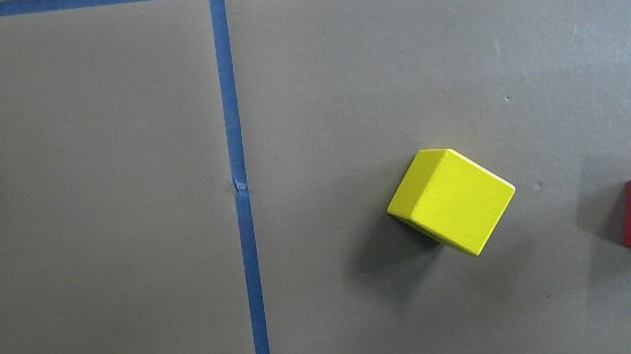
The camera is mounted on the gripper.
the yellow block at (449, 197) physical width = 62 mm
